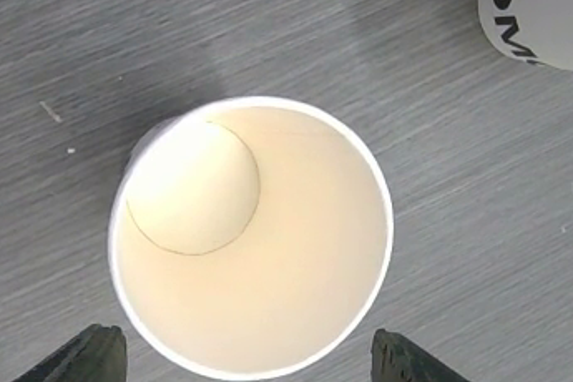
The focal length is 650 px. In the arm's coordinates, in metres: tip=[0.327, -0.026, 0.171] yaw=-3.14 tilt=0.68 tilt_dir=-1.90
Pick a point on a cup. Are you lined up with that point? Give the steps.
Cup: at (249, 238)
Going straight down, the gripper lands at: (160, 222)
Gap right in the image ≈ 0.039 m
Gap up in the image ≈ -0.007 m
Image right, in the arm's axes = (cos(yaw), sin(yaw)) = (cos(-3.14), sin(-3.14)) = (-1.000, -0.002)
Image up, in the arm's axes = (-sin(yaw), cos(yaw)) = (0.002, -1.000)
Move = gap right * image right + gap up * image up = 0.039 * (-1.000, -0.002) + (-0.007) * (0.002, -1.000) = (-0.039, 0.007) m
Goal = tip + move = (0.327, -0.026) + (-0.039, 0.007) = (0.288, -0.019) m
Length of the move = sqrt((-0.039)^2 + 0.007^2) = 0.040 m
Lined up (within 0.02 m)? 0.040 >= 0.02, so no
